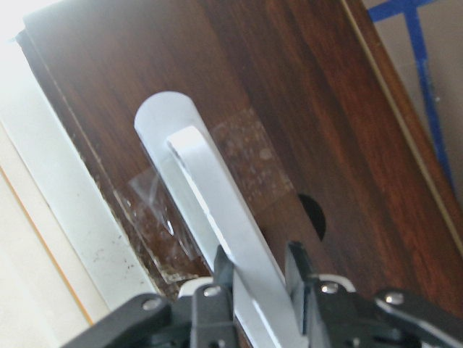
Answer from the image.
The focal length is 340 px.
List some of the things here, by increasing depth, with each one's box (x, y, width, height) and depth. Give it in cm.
clear tape: [115, 109, 179, 189]; 17.5 cm
blue tape: [368, 0, 86, 187]; 20.5 cm
brown wooden drawer: [18, 0, 445, 317]; 22.4 cm

